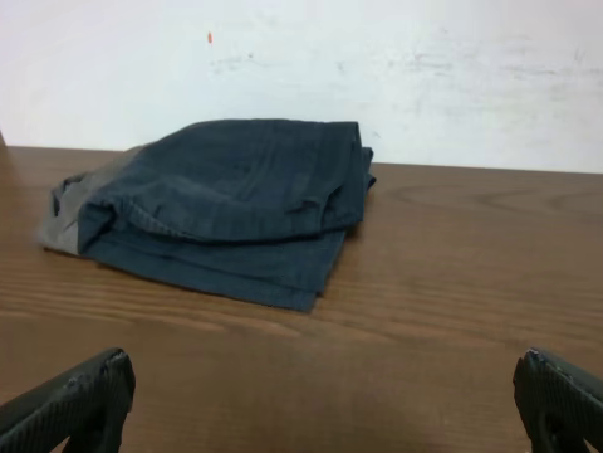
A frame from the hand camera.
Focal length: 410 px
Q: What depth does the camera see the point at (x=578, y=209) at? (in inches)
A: 19 inches
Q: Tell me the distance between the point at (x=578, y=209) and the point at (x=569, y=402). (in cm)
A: 50 centimeters
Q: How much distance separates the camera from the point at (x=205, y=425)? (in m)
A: 0.26 meters
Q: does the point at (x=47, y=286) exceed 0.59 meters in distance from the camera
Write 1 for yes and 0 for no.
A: 0
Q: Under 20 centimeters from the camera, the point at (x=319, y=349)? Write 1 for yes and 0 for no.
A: 0
